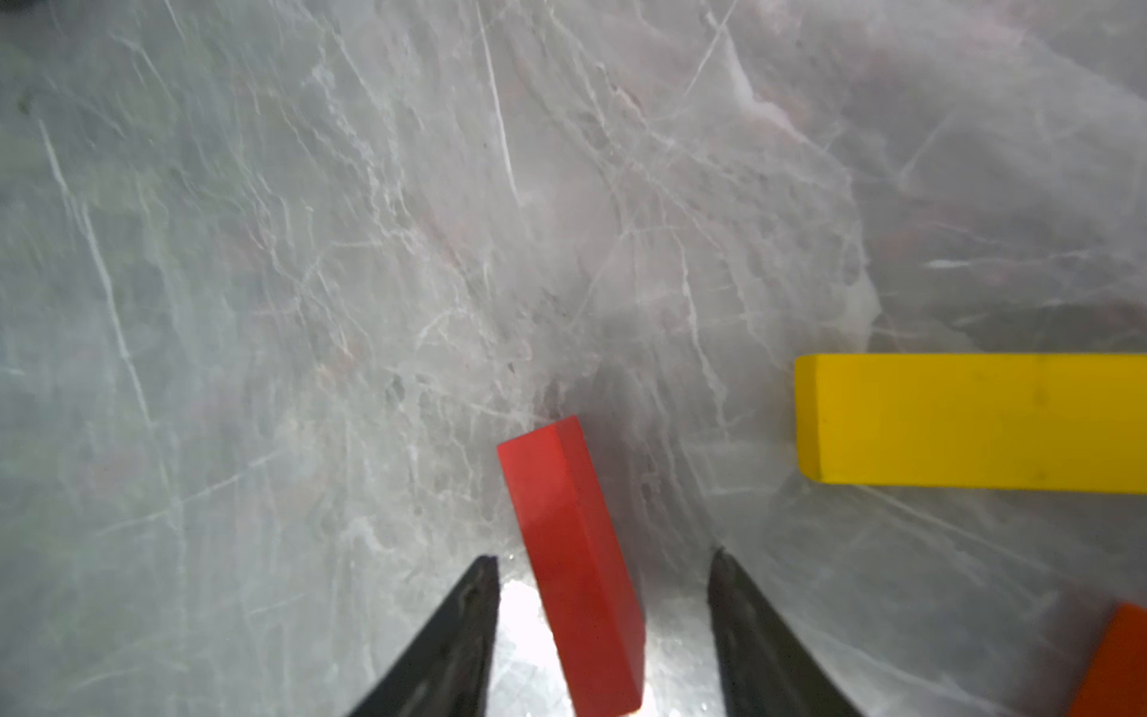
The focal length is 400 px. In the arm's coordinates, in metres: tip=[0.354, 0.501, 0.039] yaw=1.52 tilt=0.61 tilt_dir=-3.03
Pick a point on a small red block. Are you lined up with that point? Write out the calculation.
Small red block: pixel (573, 558)
Spot straight below the gripper: (590, 580)
Offset right in the image ≈ -0.002 m
Offset up in the image ≈ 0.006 m
Image right, in the arm's axes = (cos(yaw), sin(yaw)) = (cos(1.52), sin(1.52)) = (0.051, 0.999)
Image up, in the arm's axes = (-sin(yaw), cos(yaw)) = (-0.999, 0.051)
Move = offset right × image right + offset up × image up = -0.002 × (0.051, 0.999) + 0.006 × (-0.999, 0.051) = (-0.006, -0.002) m
Goal = tip + move = (0.354, 0.501) + (-0.006, -0.002) = (0.348, 0.499) m
Length of the move = √((-0.006)² + (-0.002)²) = 0.006 m
Lined up (within 0.02 m)? 0.006 < 0.02, so yes
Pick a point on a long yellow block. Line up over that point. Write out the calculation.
Long yellow block: pixel (968, 422)
Spot straight below the gripper: (590, 580)
Offset right in the image ≈ 0.090 m
Offset up in the image ≈ 0.035 m
Image right, in the arm's axes = (cos(yaw), sin(yaw)) = (cos(1.52), sin(1.52)) = (0.051, 0.999)
Image up, in the arm's axes = (-sin(yaw), cos(yaw)) = (-0.999, 0.051)
Move = offset right × image right + offset up × image up = 0.090 × (0.051, 0.999) + 0.035 × (-0.999, 0.051) = (-0.030, 0.092) m
Goal = tip + move = (0.354, 0.501) + (-0.030, 0.092) = (0.324, 0.593) m
Length of the move = √((-0.030)² + 0.092²) = 0.097 m
Lined up already (within 0.02 m)? 0.097 ≥ 0.02, so no
